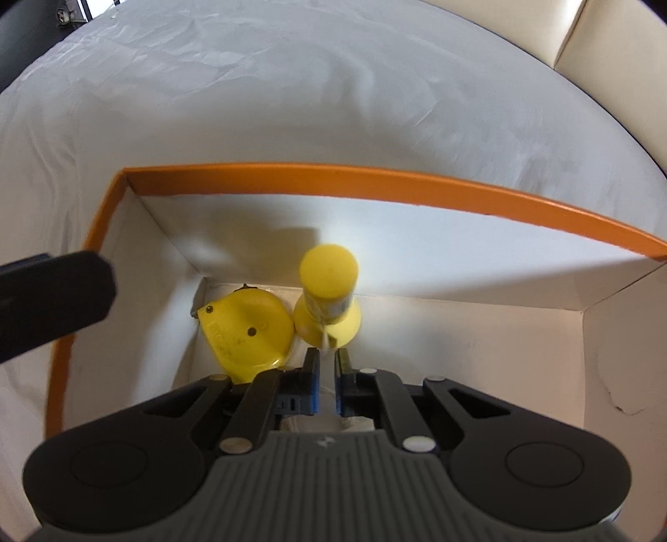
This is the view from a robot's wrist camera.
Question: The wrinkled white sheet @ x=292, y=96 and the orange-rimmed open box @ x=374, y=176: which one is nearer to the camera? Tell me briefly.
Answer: Should be the orange-rimmed open box.

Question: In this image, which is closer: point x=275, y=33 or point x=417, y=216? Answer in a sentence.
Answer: Point x=417, y=216 sits closer.

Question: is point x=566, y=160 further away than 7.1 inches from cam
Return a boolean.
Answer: True

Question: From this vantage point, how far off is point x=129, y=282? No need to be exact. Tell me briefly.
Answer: About 4 inches from the camera.

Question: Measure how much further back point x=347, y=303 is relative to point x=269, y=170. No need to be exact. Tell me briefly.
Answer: By about 1 inch.

